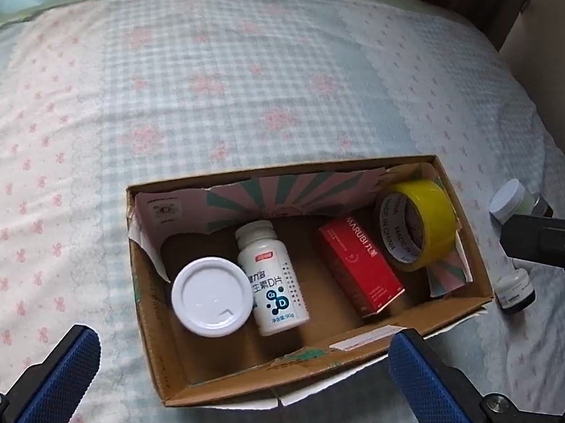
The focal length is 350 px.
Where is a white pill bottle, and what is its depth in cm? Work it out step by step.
Location: (272, 278)
Opposite edges: (251, 222), (286, 330)
Apparent size = √((286 - 251)² + (330 - 222)²) = 114 px
True size ≈ 10.7 cm
Depth = focal length · true size / apparent size = 350 · 10.7 / 114 = 32.9 cm
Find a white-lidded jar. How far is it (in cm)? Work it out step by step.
Location: (212, 297)
Opposite edges: (175, 315), (248, 279)
Apparent size = √((248 - 175)² + (315 - 279)²) = 81 px
True size ≈ 6.9 cm
Depth = focal length · true size / apparent size = 350 · 6.9 / 81 = 29.8 cm
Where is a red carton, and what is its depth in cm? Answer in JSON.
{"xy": [360, 265], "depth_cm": 33.0}
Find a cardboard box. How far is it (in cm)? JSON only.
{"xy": [263, 382], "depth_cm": 23.0}
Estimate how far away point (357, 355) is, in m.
0.242
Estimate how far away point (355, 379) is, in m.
0.324
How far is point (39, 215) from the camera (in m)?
0.344
